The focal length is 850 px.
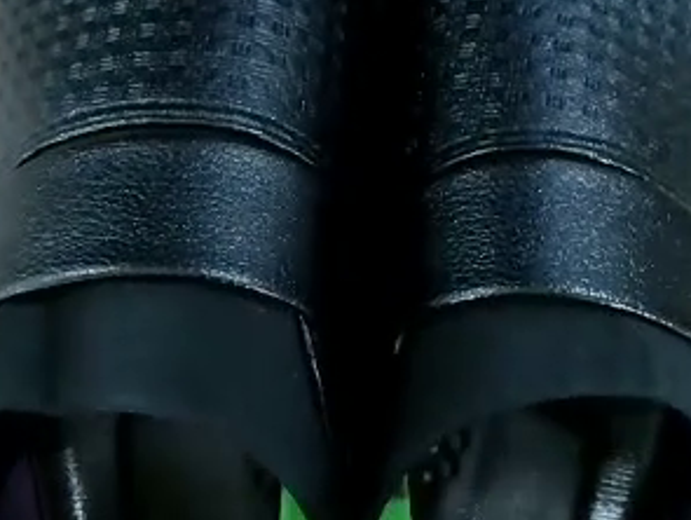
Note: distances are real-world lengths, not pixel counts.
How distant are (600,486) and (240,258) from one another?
0.218 ft

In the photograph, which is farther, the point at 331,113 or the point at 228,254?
the point at 331,113

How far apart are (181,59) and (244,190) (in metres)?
0.025

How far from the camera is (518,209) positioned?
0.126 meters

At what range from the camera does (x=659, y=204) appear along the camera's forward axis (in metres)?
0.127

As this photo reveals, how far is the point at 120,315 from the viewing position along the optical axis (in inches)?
4.41

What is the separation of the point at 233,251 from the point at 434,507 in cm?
5.1

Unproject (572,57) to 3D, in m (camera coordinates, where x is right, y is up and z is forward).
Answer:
(0.037, 0.034, 0.135)

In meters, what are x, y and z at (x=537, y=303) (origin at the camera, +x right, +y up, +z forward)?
(0.027, -0.006, 0.118)

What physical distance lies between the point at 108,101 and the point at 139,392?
0.157ft

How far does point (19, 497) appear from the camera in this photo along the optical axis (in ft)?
0.405

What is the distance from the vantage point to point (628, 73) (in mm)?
135

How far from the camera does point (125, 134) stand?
125 mm

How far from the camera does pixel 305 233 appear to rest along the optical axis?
0.424ft

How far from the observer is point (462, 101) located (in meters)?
0.138

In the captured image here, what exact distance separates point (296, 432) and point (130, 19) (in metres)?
0.071

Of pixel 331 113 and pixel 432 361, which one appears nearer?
pixel 432 361

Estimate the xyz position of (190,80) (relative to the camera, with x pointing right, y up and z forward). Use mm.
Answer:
(-24, 28, 129)

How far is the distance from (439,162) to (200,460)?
6.1 centimetres

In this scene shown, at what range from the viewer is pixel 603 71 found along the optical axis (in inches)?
5.28
